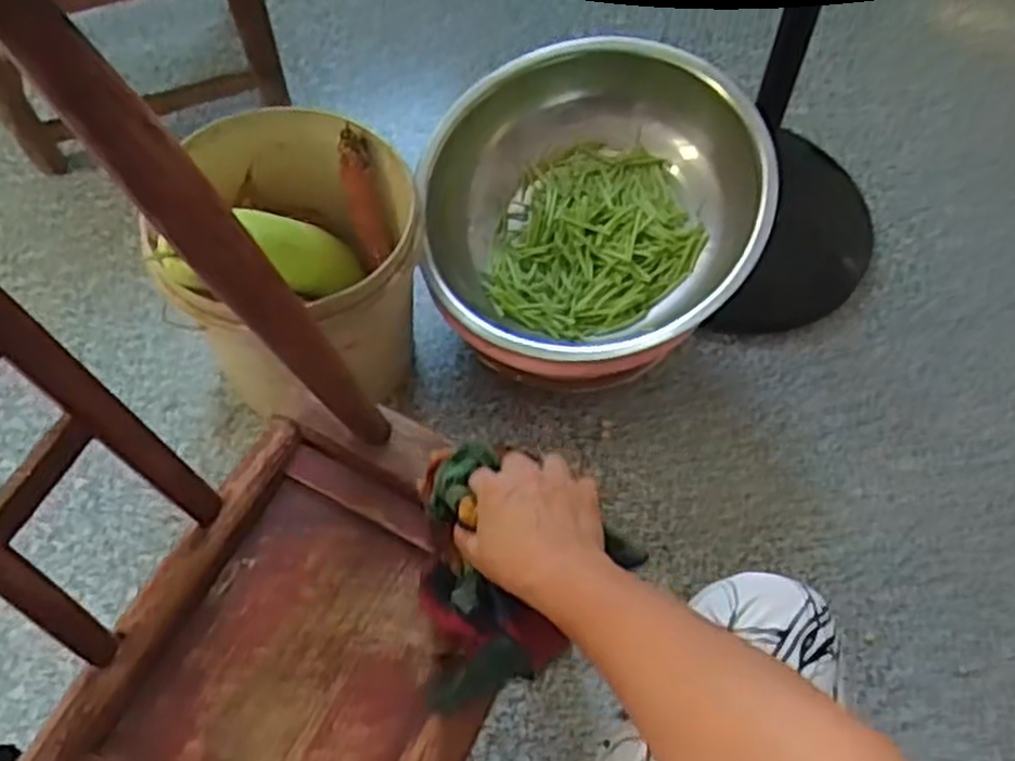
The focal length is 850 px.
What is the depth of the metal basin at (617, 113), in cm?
90.2
